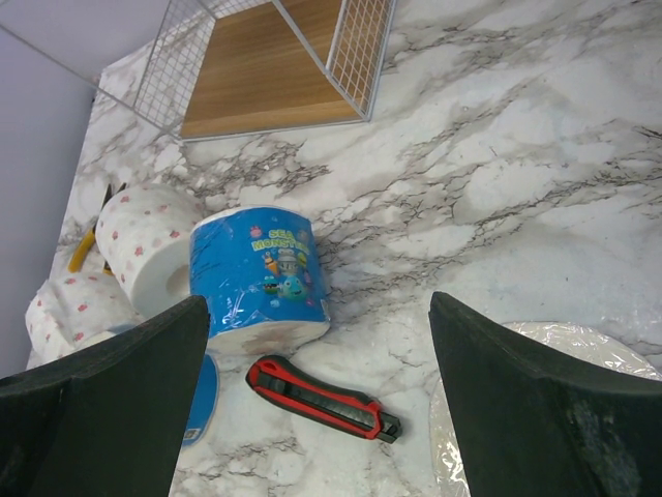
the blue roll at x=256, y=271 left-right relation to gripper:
Left
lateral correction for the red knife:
Right
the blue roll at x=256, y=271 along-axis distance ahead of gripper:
11 cm
